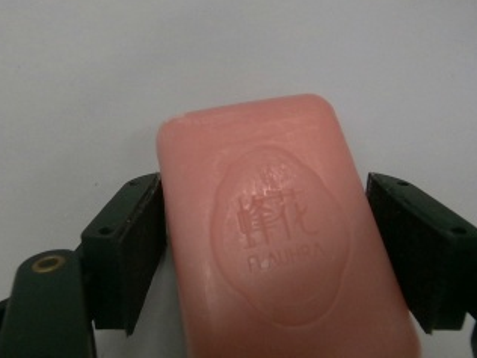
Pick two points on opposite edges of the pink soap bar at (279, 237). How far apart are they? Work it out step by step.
Actual size ≈ 4.9 cm
Edge pixels: (174, 254), (372, 223)
Apparent size = √((372 - 174)² + (254 - 223)²) = 200 px
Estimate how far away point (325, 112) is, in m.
0.091
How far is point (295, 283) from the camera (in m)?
0.074
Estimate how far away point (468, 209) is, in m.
0.111
